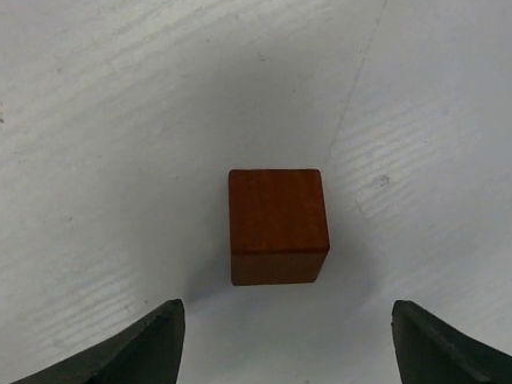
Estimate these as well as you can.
Q: Not the length, the width: how wide is the reddish-brown block?
[A] 15 mm [B] 46 mm [C] 9 mm [D] 26 mm
A: D
Q: Depth estimate for the reddish-brown block, please.
[A] 34 mm [B] 128 mm [C] 17 mm [D] 65 mm
A: B
